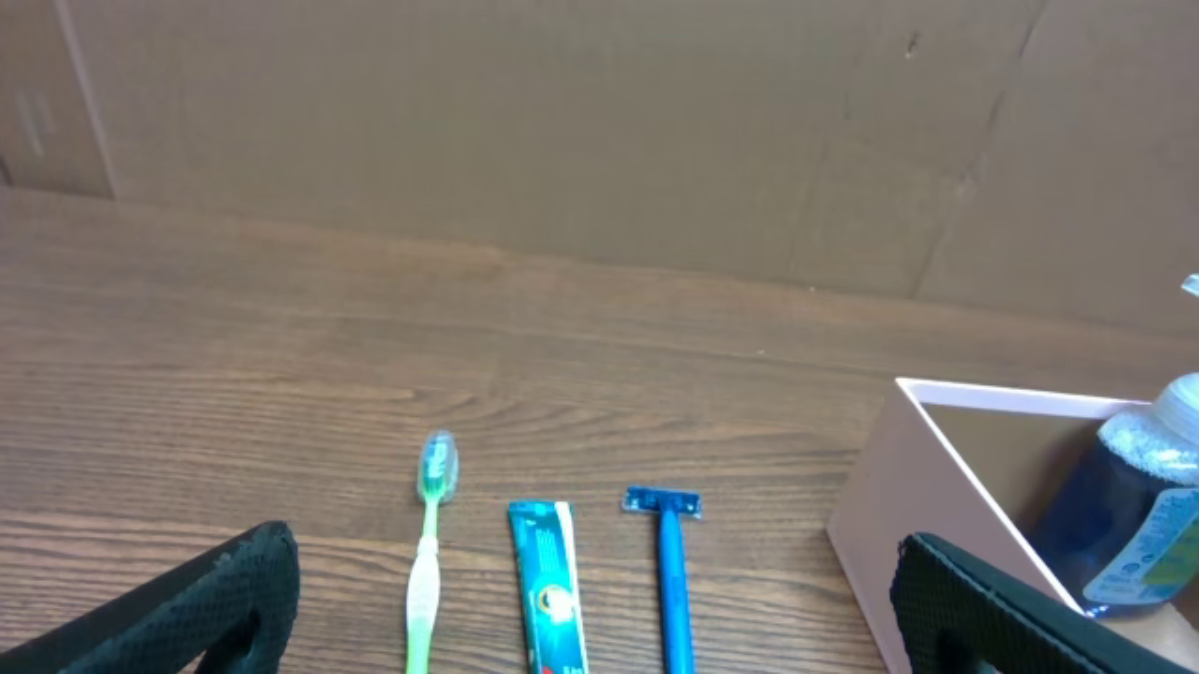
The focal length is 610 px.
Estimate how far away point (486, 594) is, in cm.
27.3
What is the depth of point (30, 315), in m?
0.403
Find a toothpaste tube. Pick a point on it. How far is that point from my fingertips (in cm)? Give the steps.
Where the fingertips would meet: pixel (595, 554), depth ~ 9.5 cm
Toothpaste tube: pixel (544, 525), depth ~ 30.1 cm
Ahead = object depth - fingertip depth = 30.1 - 9.5 = 20.6 cm
Right of the fingertips ~ -2.8 cm
Down from the fingertips ~ 5.9 cm
Distance = sqrt(ahead**2 + right**2 + down**2) = sqrt(20.6**2 + (-2.8)**2 + 5.9**2) = 21.6 cm
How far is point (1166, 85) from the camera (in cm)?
53.8
